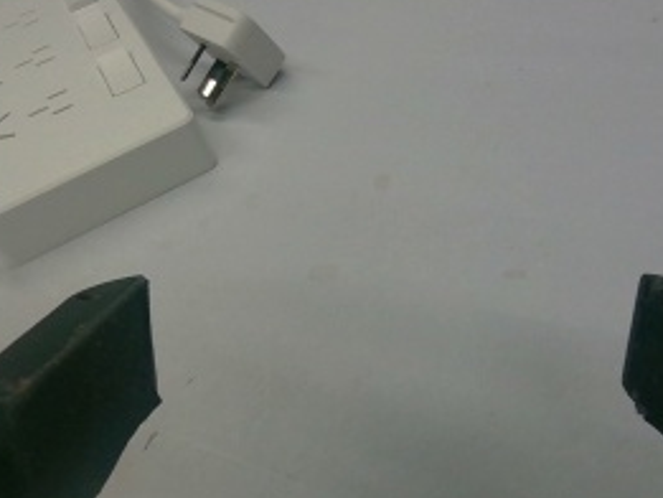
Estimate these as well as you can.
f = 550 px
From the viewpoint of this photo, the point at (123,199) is 20.3 cm away.
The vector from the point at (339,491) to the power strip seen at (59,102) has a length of 18.4 cm.
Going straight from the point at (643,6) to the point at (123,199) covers 22.2 cm.
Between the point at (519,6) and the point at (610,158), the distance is 10.3 cm.
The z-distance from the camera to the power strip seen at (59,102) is 22.0 cm.
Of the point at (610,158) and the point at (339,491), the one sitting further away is the point at (610,158).
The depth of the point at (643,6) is 22.7 cm.
